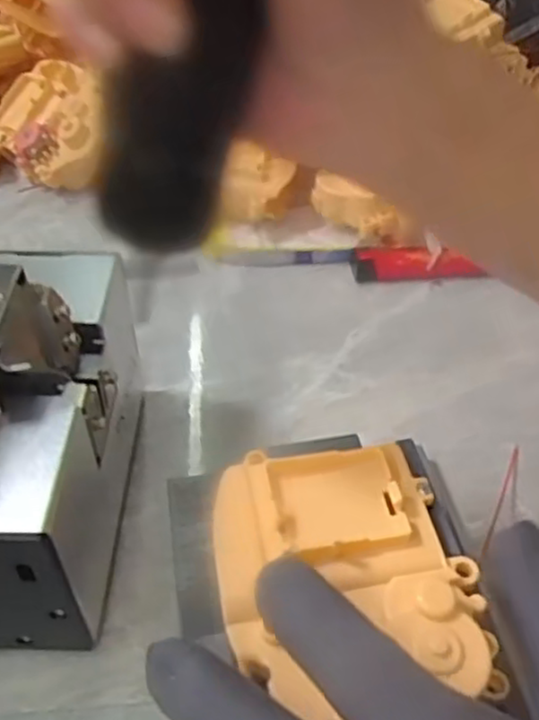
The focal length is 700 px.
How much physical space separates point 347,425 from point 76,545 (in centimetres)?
12.9

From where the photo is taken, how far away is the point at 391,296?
1.253 ft

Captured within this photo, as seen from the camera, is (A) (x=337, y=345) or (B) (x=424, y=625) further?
(A) (x=337, y=345)

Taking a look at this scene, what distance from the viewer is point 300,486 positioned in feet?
0.75

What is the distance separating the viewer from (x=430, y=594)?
195mm

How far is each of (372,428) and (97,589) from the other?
0.452 ft

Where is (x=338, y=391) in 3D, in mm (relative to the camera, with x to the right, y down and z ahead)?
(33, 15, 336)

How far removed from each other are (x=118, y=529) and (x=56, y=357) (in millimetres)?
86

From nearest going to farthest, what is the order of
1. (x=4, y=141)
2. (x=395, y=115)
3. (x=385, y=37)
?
(x=385, y=37) → (x=395, y=115) → (x=4, y=141)

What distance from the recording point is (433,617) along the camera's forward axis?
0.19m

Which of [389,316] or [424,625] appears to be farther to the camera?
[389,316]

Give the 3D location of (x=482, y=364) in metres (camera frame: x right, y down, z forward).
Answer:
(0.105, 0.002, 0.347)

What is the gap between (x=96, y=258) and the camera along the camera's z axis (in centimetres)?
27.5

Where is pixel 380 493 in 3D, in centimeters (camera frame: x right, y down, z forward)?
(3.6, 4.3, 22.7)

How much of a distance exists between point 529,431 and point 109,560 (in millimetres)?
190

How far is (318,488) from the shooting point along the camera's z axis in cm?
22.8

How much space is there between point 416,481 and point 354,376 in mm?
117

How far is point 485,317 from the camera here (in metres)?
0.37

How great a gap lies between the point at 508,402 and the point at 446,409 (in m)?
0.03

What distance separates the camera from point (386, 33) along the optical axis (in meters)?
0.15

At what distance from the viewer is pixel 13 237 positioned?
1.383ft

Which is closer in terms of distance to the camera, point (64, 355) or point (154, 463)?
point (64, 355)

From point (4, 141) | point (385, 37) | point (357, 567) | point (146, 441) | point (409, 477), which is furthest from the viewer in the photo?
point (4, 141)
